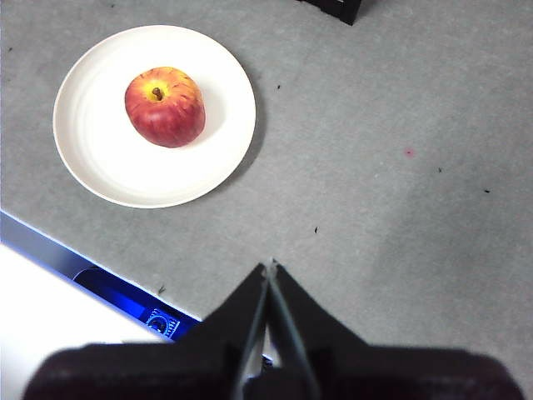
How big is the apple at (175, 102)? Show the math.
Real size ≈ 6.9 cm
Edge pixels: (132, 124), (200, 90)
Size in the image = sqrt((200 - 132)^2 + (124 - 90)^2) = 76 px
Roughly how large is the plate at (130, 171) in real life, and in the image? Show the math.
Real size ≈ 20.0 cm
Edge pixels: (53, 116), (255, 116)
Size in the image = 255 - 53 = 202 px
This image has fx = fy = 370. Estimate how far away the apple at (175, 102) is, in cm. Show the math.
Distance from the camera = focal length * real size / size in the image = 370 * 6.9 / 76 = 33.6 cm
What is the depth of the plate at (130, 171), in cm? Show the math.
Distance from the camera = focal length * real size / size in the image = 370 * 20.0 / 202 = 36.6 cm
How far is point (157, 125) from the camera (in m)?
0.339
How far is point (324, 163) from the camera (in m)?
0.398
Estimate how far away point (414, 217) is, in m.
0.387
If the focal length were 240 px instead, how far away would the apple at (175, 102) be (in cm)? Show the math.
Distance from the camera = focal length * real size / size in the image = 240 * 6.9 / 76 = 21.8 cm
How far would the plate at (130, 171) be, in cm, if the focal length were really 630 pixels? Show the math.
Distance from the camera = focal length * real size / size in the image = 630 * 20.0 / 202 = 62.4 cm
